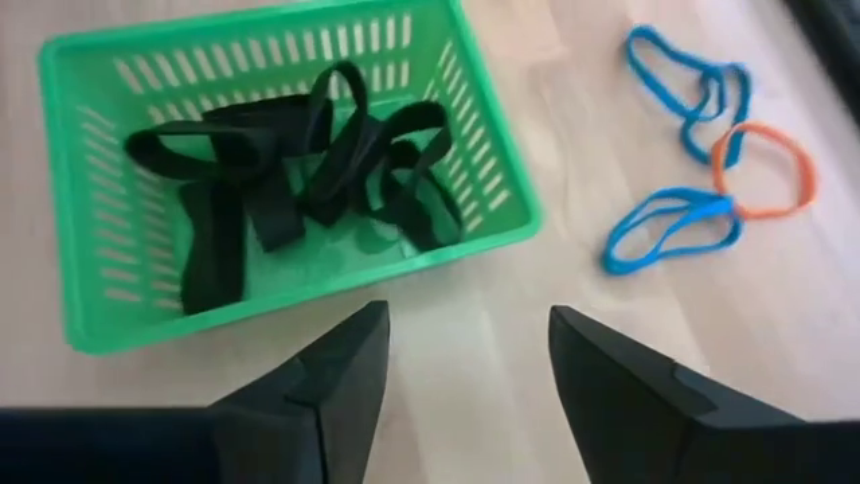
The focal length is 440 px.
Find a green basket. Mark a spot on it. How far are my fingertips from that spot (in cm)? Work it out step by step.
Where the fingertips would meet: at (475, 318), depth ≈ 10.9 cm
Green basket: at (136, 75), depth ≈ 16.7 cm
Ahead = object depth − fingertip depth = 16.7 − 10.9 = 5.8 cm
Right of the fingertips ≈ -12.6 cm
Down from the fingertips ≈ -8.4 cm
Total distance = √(ahead² + right² + down²) = √(5.8² + (-12.6)² + (-8.4)²) = 16.2 cm
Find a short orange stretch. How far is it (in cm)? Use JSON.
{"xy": [747, 127], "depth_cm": 23.7}
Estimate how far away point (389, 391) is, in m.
0.184
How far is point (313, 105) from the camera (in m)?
0.169
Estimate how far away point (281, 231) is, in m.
0.176
